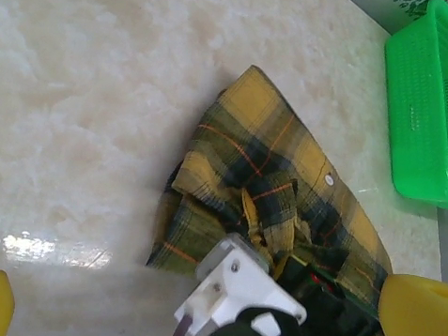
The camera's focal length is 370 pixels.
Distance of the plaid shirt located at (x=275, y=163) from the gripper fingertips?
29.6 centimetres
